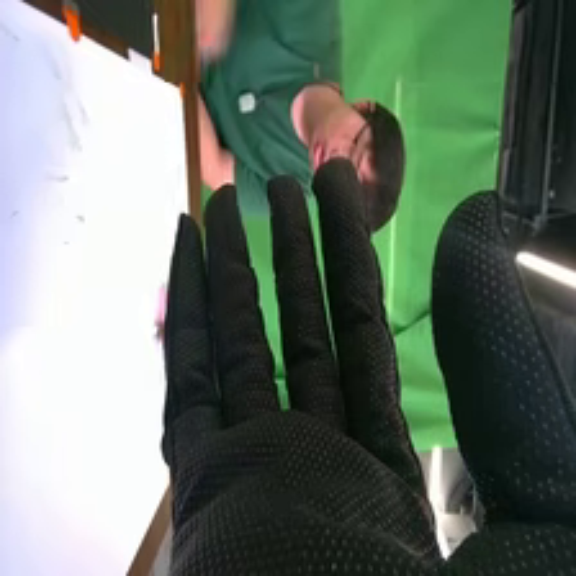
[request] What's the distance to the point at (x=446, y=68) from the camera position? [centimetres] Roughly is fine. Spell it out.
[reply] One hundred twenty-two centimetres
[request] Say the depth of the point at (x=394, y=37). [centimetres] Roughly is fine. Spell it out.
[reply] One hundred twenty-two centimetres
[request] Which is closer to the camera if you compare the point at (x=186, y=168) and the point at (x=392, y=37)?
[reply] The point at (x=186, y=168)
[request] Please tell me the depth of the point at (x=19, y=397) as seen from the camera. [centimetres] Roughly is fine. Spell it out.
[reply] Nineteen centimetres
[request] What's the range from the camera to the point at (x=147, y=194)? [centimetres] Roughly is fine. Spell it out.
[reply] Thirty-four centimetres
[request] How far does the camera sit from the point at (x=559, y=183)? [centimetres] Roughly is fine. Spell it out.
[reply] One hundred ninety-nine centimetres
